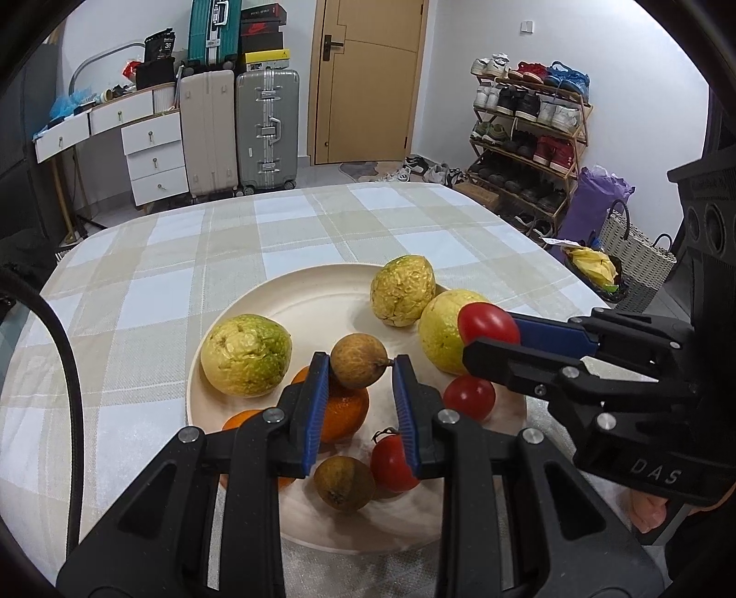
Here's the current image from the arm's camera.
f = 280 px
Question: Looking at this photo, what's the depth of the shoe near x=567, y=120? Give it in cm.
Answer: 85.3 cm

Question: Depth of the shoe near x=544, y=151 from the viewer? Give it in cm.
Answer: 105.4 cm

